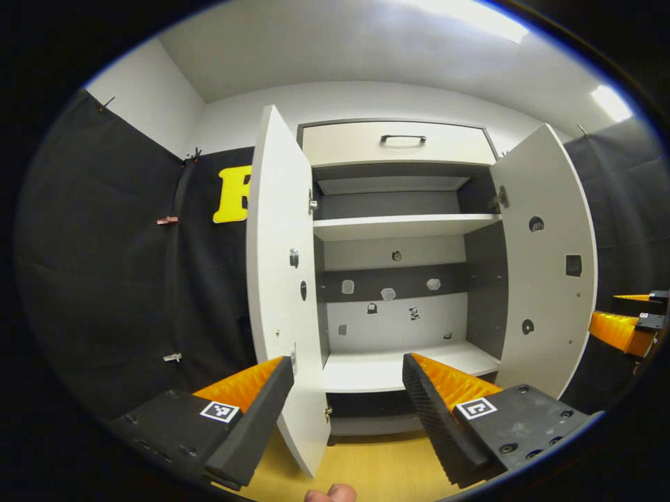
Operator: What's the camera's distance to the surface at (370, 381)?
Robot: 484 millimetres.
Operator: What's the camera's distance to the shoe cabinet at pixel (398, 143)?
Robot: 495 millimetres.
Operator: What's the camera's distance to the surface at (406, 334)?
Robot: 726 millimetres.
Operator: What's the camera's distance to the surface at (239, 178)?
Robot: 798 millimetres.
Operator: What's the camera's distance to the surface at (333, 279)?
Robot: 771 millimetres.
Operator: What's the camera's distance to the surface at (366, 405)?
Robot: 515 millimetres.
